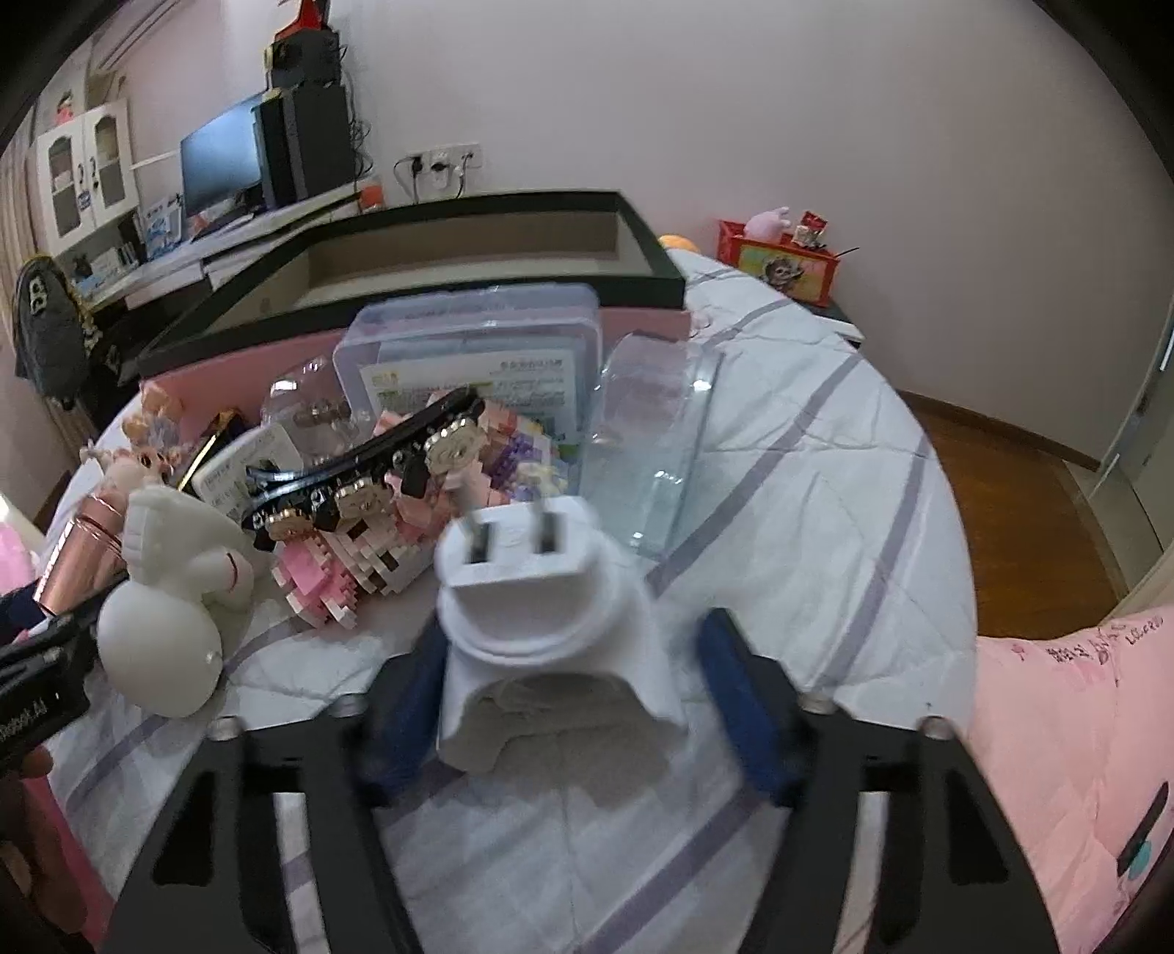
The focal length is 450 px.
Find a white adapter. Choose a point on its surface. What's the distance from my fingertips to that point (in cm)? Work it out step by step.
Where the fingertips would meet: at (582, 628), depth ≈ 12.9 cm
White adapter: at (548, 617), depth ≈ 7.9 cm
Ahead = object depth - fingertip depth = 7.9 - 12.9 = -5.0 cm
Right of the fingertips ≈ -0.6 cm
Down from the fingertips ≈ -1.6 cm
Straight-line distance = sqrt(ahead^2 + right^2 + down^2) = sqrt((-5.0)^2 + (-0.6)^2 + (-1.6)^2) = 5.3 cm
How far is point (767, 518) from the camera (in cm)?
14.6
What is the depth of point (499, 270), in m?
0.306
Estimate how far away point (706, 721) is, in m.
0.100
